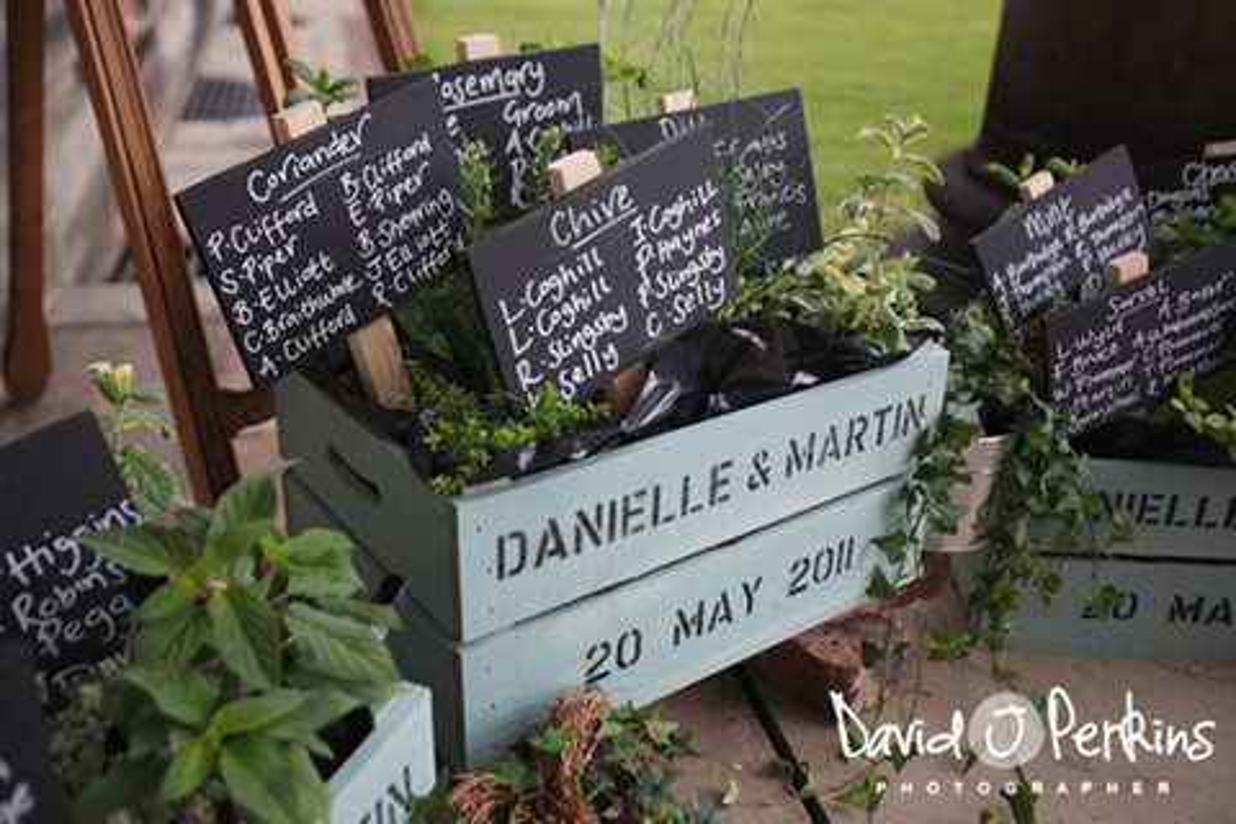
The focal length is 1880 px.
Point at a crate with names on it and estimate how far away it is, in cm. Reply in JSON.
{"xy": [642, 621], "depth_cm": 165.8}
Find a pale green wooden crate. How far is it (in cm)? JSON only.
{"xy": [603, 490], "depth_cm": 157.4}
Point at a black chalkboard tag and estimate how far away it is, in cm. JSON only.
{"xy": [330, 230], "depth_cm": 159.6}
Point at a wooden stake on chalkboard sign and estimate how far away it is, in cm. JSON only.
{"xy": [377, 333], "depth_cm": 165.0}
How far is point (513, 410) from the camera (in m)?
1.59
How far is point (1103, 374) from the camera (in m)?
1.82
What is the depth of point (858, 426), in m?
1.72
